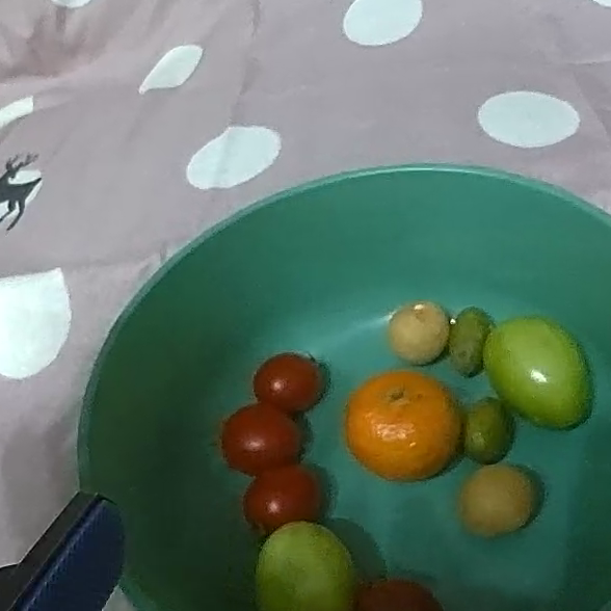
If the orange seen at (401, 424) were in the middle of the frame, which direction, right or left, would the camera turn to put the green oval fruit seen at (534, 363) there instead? right
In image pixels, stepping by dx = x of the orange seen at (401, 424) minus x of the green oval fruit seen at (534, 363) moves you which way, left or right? left
